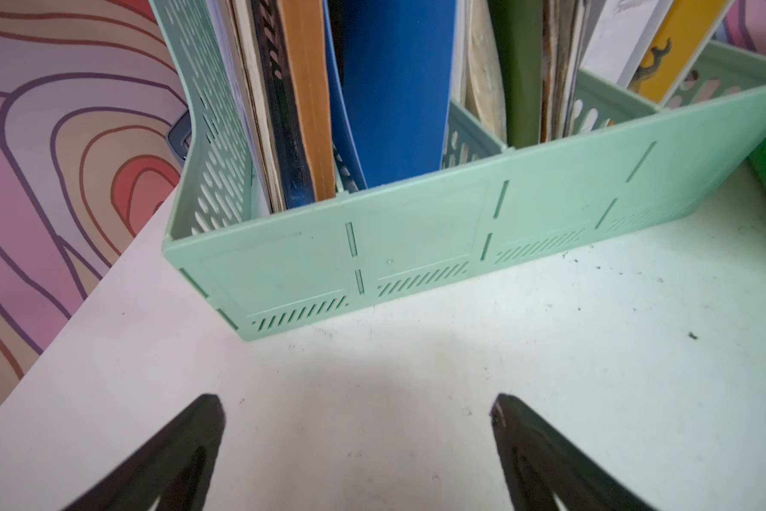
Query: Which way, and how far, should the hand shift sideways to be centered on the bright green basket at (x=286, y=270)? Answer in a sentence.
Result: Measured sideways from the fingers, the position of the bright green basket at (x=286, y=270) is 1.4 inches to the left.
Query: By how much should the gripper move forward to bring its tips level with the bright green basket at (x=286, y=270)? Answer in a sentence.
Result: The forward offset of the bright green basket at (x=286, y=270) from the gripper's fingertips along the tool axis is 2.6 inches.
Query: From what the wrist cam shows, up or down to be dead-on the bright green basket at (x=286, y=270)? Answer in a sentence.
Result: The gripper, to aim squarely at the bright green basket at (x=286, y=270), must move in the image up.
